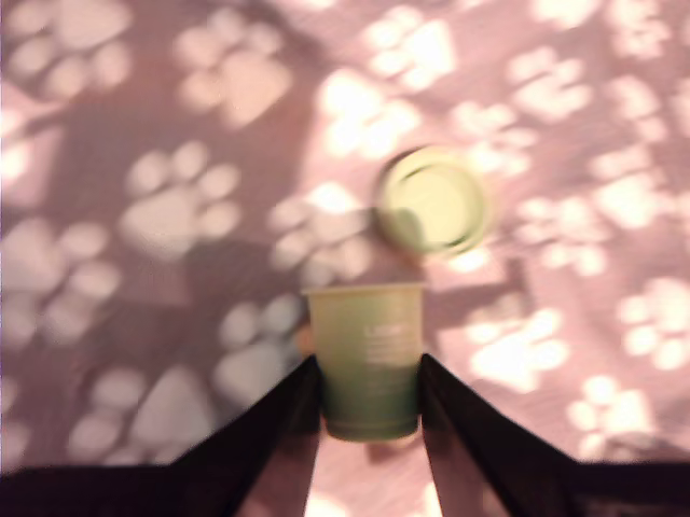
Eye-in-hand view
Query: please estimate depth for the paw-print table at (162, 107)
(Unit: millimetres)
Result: It's 143 millimetres away.
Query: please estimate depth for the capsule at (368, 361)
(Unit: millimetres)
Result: It's 111 millimetres away.
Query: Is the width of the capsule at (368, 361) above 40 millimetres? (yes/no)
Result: no
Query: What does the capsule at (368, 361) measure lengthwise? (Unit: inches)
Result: Looks like 1.4 inches.
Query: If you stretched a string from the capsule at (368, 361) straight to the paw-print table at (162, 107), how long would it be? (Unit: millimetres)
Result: 95 millimetres or so.
